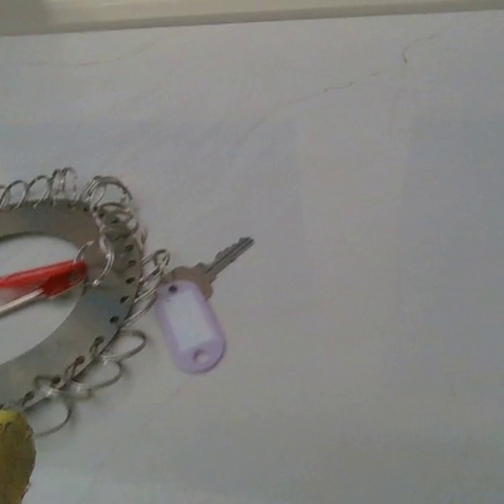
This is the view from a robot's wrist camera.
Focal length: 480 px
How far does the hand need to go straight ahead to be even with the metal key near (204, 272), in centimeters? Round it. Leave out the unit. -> 13
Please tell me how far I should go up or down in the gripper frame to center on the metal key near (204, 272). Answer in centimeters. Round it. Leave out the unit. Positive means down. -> 3
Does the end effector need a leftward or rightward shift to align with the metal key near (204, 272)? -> left
